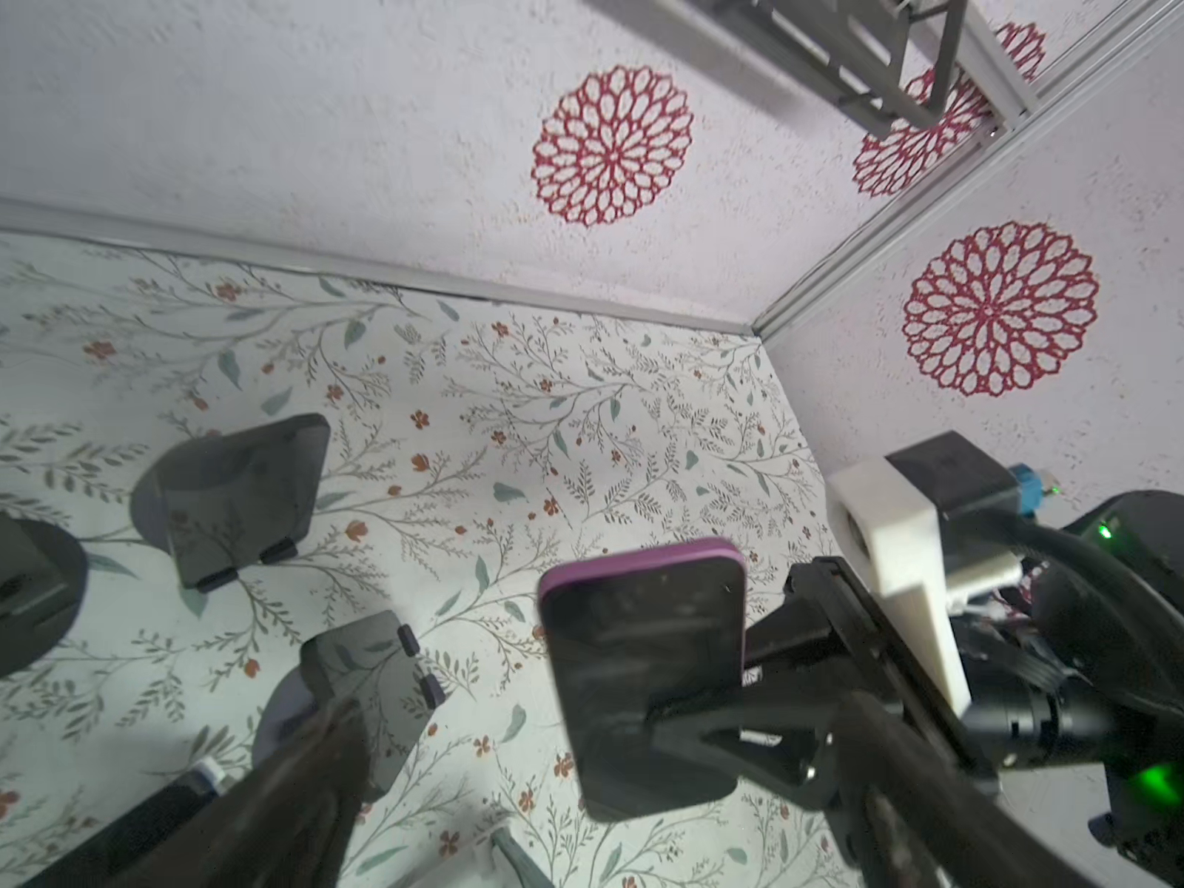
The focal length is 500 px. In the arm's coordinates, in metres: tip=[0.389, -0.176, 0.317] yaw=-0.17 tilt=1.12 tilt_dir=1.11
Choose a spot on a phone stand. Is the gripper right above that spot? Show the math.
Phone stand: at (239, 500)
Going straight down, the gripper lands at: (349, 770)
Error right in the image ≈ -0.095 m
Error up in the image ≈ 0.110 m
Image right, in the arm's axes = (cos(yaw), sin(yaw)) = (cos(-0.17), sin(-0.17)) = (0.986, -0.169)
Image up, in the arm's axes = (-sin(yaw), cos(yaw)) = (0.169, 0.986)
Move = error right * image right + error up * image up = -0.095 * (0.986, -0.169) + 0.110 * (0.169, 0.986) = (-0.075, 0.125) m
New position = tip + move = (0.389, -0.176) + (-0.075, 0.125) = (0.314, -0.051) m
Length of the move = sqrt((-0.075)^2 + 0.125^2) = 0.146 m
Lined up (within 0.02 m)? 0.146 >= 0.02, so no
